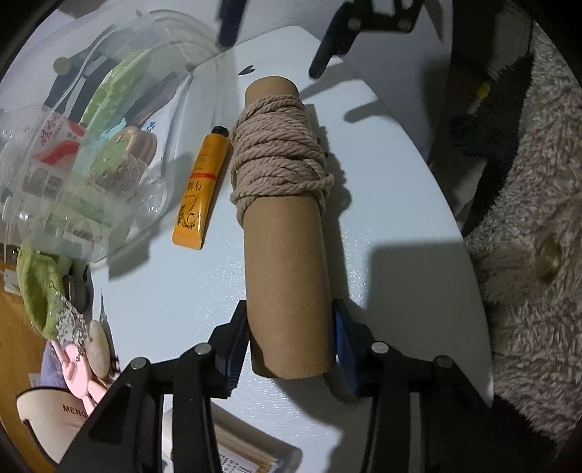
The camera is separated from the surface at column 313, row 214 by 10.9 centimeters.
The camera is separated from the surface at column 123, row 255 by 19.4 centimeters.
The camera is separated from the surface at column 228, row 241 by 15.0 centimeters.
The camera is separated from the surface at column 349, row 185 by 13.2 centimeters.
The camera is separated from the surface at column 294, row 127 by 11.4 centimeters.
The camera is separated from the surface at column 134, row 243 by 19.0 centimeters.
